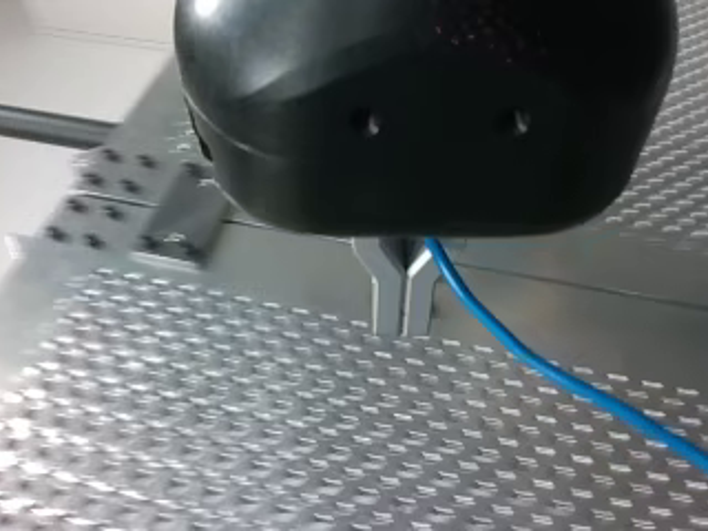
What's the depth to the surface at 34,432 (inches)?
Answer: Around 15.1 inches.
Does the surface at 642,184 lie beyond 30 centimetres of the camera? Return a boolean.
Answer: true
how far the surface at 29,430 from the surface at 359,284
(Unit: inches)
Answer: About 8.6 inches.
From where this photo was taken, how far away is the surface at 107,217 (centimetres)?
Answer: Approximately 50.0 centimetres.
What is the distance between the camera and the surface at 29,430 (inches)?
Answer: Roughly 15.1 inches.
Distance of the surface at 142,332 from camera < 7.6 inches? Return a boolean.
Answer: false
